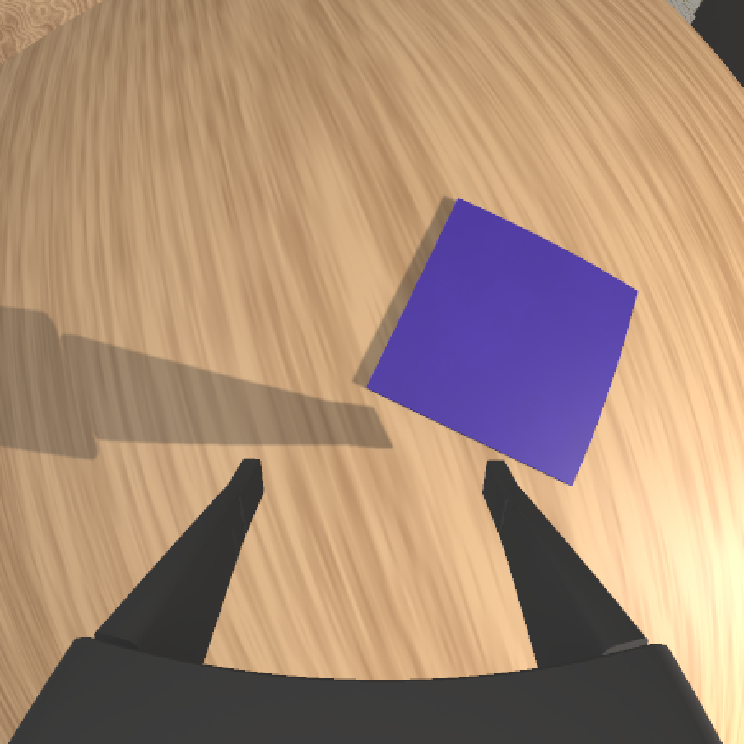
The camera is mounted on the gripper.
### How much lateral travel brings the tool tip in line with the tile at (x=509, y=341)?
Right by 6.3 centimeters.

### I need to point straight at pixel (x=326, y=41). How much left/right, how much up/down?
Left by 3.3 centimeters, up by 23.4 centimeters.

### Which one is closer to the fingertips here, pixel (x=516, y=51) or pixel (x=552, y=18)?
Pixel (x=516, y=51).

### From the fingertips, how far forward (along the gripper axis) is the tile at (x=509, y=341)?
Around 5.1 centimeters.

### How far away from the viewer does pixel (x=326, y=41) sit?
Around 23.7 centimeters.

